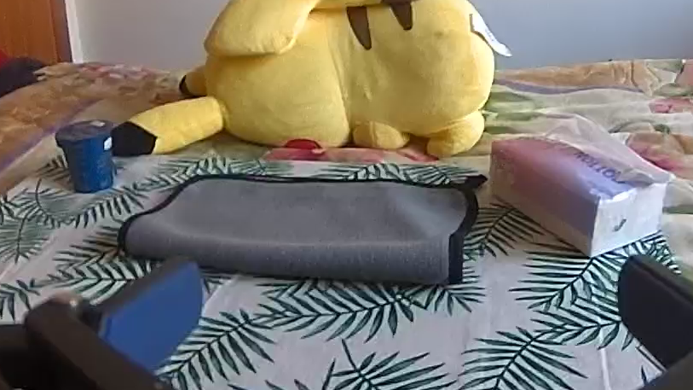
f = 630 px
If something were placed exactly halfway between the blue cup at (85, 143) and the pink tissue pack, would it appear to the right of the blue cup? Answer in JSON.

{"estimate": "yes"}

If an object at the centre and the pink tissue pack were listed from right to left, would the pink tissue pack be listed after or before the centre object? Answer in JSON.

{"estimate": "before"}

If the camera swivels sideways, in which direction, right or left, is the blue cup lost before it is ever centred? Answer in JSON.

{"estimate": "right"}

